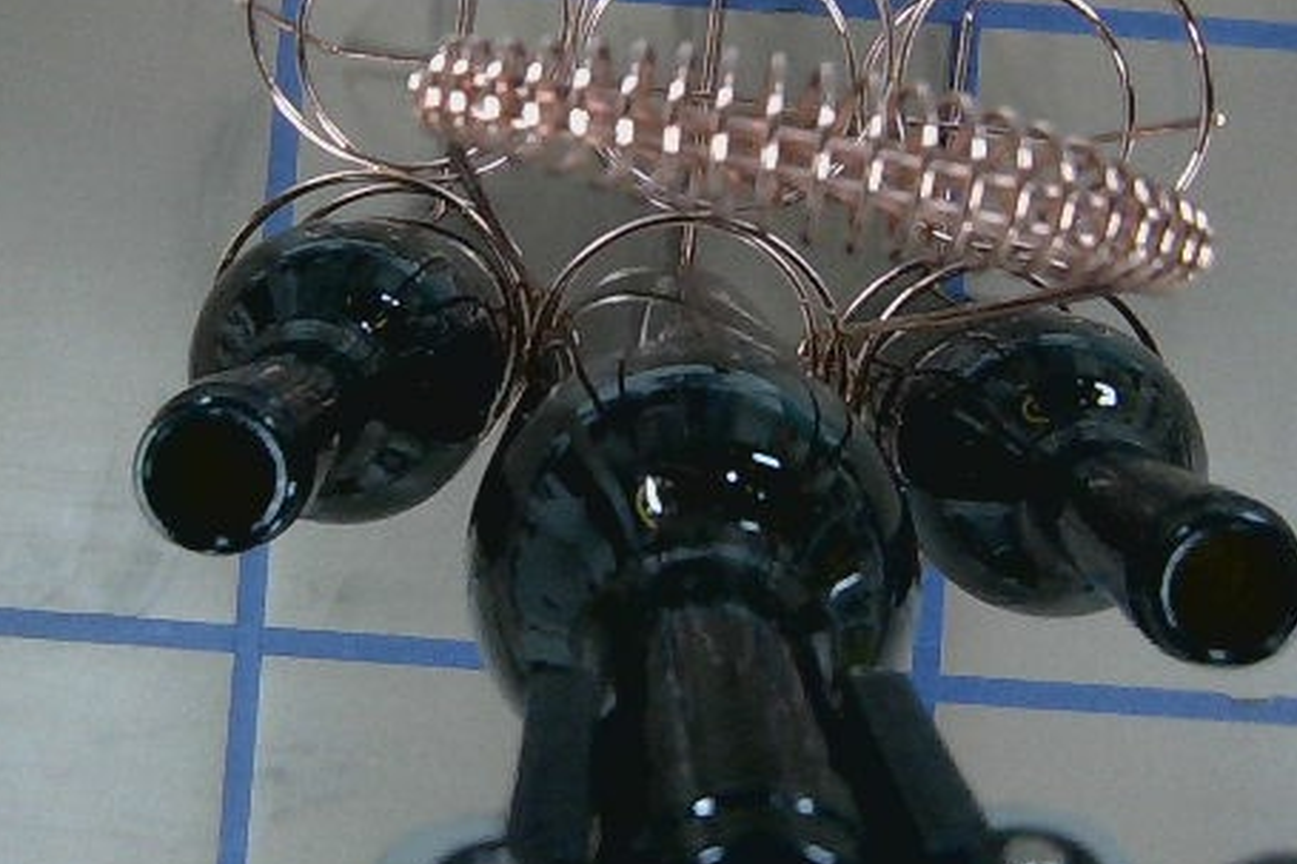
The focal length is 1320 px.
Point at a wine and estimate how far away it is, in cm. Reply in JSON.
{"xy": [352, 337], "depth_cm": 27.2}
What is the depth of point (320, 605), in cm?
46.3
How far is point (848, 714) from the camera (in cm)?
14.2
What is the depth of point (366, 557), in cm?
46.3
